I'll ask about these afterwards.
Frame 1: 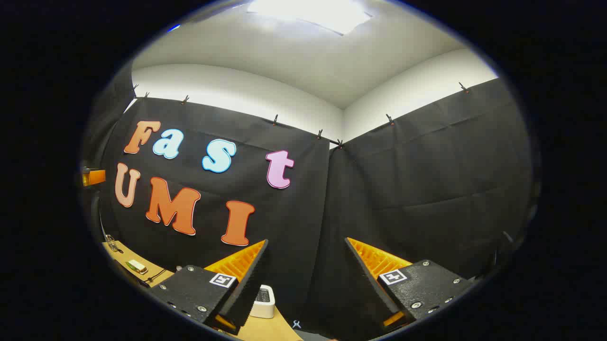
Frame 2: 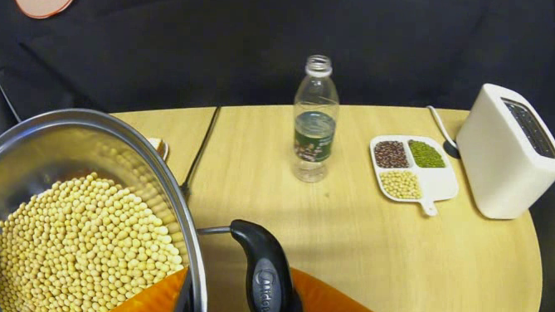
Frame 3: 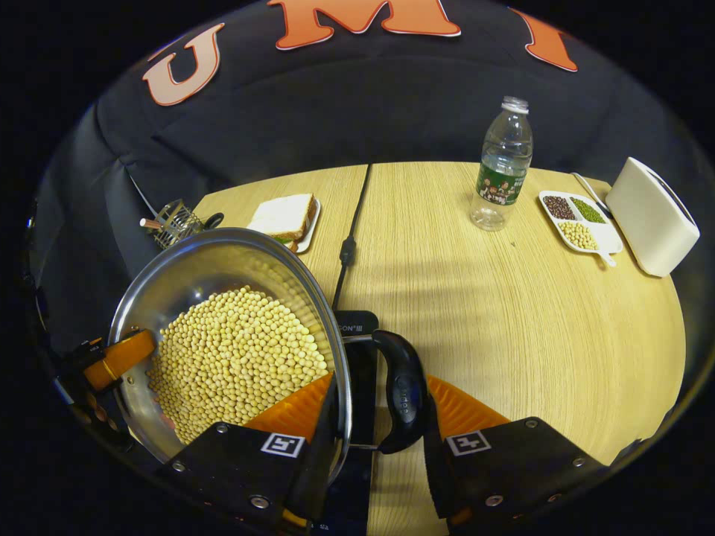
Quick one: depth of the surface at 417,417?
Roughly 93 millimeters

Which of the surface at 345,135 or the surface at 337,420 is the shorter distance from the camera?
The surface at 337,420

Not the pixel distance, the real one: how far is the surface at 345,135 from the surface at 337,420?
Roughly 567 millimeters

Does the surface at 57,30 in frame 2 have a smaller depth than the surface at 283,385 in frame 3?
No

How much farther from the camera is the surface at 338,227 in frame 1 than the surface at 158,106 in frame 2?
139 millimeters

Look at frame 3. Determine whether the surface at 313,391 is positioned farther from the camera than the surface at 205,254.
No

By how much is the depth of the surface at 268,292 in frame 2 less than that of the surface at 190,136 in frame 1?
526 millimeters

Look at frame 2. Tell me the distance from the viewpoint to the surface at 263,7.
Roughly 456 millimeters

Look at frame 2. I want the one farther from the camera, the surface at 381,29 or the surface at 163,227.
The surface at 381,29

